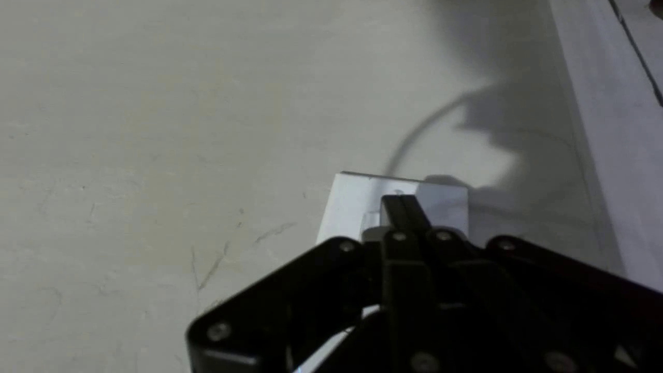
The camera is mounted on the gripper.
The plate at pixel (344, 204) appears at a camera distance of 240 mm.
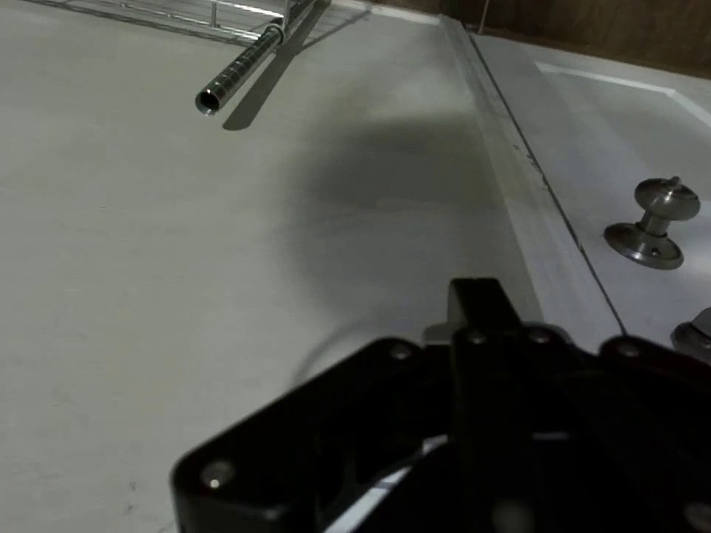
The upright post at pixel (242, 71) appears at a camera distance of 604 mm.
